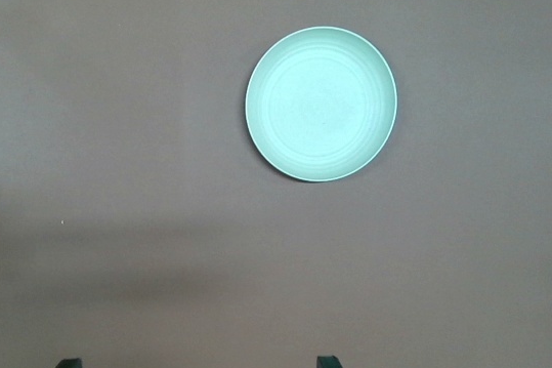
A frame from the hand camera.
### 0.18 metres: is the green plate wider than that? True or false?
true

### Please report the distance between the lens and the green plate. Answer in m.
about 0.60 metres

